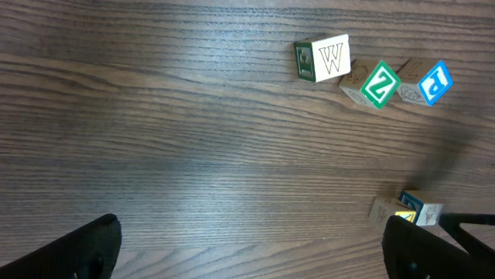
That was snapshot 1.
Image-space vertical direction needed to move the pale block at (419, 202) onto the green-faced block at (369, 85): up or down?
Up.
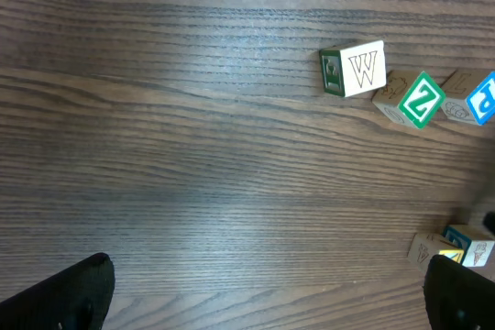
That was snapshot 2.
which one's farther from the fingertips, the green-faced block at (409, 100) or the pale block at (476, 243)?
The pale block.
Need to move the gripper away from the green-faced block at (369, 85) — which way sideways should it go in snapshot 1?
Left.
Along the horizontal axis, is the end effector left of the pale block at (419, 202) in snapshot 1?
Yes.
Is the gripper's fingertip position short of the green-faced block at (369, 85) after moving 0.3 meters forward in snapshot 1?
No.
